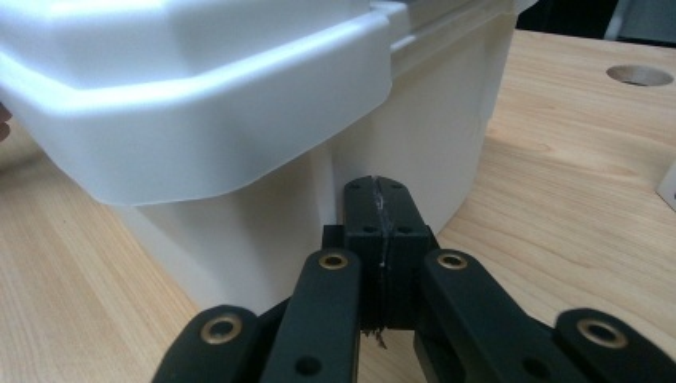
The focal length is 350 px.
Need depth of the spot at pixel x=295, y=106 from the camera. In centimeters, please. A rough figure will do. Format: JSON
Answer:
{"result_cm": 6}
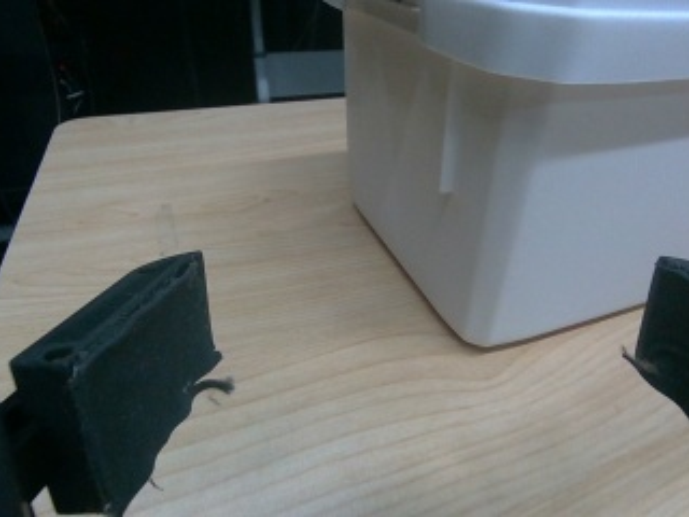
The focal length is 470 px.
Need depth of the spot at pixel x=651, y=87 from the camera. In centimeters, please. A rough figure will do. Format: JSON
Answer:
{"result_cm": 14}
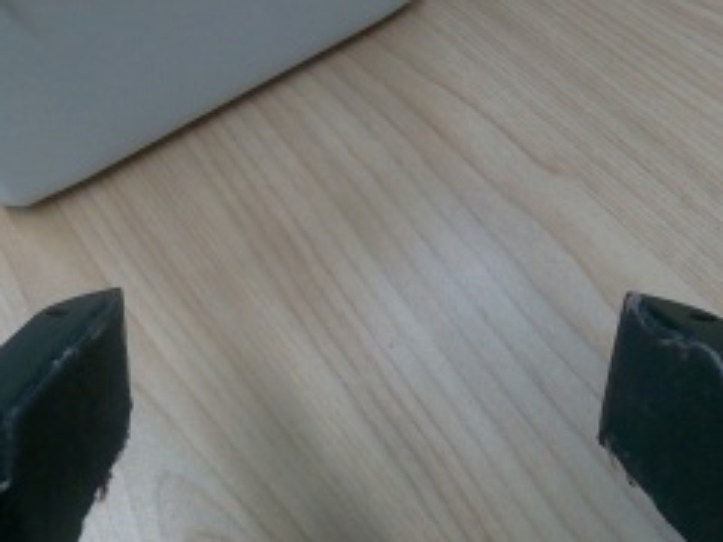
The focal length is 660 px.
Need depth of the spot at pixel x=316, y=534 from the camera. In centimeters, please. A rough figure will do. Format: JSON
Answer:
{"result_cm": 14}
